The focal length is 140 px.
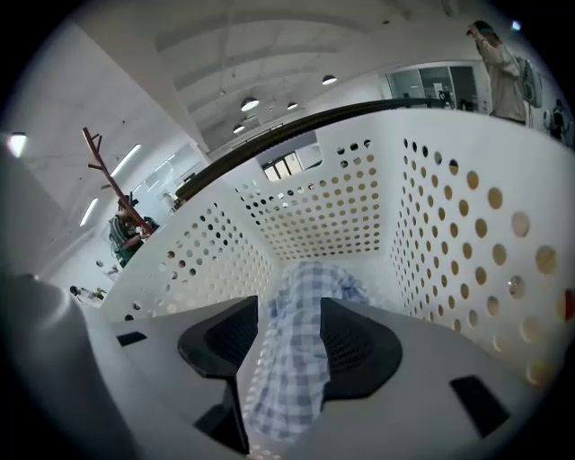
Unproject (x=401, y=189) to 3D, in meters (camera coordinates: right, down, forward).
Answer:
(0.116, -0.044, 0.112)

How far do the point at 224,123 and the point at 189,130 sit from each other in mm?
3206

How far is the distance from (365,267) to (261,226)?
19.1 centimetres

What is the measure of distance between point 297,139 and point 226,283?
0.209 m

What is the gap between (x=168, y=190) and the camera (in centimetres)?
351.1

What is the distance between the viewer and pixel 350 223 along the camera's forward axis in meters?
0.183

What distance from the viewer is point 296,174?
16.0 cm

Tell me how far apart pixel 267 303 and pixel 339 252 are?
0.158 m

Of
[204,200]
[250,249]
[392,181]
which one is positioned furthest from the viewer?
[250,249]

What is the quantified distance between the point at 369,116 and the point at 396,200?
0.095 meters

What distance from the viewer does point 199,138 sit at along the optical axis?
302.3 cm

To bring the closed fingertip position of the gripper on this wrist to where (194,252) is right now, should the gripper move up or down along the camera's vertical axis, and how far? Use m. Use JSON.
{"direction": "up", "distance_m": 0.028}

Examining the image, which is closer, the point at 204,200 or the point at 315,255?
the point at 204,200

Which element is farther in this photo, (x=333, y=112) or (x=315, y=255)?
(x=333, y=112)

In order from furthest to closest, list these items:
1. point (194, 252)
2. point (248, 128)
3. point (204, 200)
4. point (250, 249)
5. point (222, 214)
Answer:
point (248, 128) → point (250, 249) → point (222, 214) → point (204, 200) → point (194, 252)

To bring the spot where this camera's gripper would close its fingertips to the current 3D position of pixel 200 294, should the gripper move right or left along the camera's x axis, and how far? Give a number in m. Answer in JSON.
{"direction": "left", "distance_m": 0.101}

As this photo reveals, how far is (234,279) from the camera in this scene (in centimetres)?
19.2

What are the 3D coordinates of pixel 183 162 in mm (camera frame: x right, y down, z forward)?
(-3300, -2199, 3369)

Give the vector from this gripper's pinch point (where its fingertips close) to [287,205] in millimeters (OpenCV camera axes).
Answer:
(5, -91, 86)

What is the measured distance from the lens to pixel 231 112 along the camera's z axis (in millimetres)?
4178

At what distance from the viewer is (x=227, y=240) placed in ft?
0.641

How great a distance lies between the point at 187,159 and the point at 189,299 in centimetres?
505.8

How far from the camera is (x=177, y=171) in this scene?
11.164 feet

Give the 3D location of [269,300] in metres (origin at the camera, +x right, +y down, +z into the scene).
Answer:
(-0.035, 0.127, 0.232)

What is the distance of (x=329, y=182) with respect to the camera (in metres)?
0.155

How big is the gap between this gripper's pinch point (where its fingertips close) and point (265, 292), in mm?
152

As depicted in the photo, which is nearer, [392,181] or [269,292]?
[392,181]
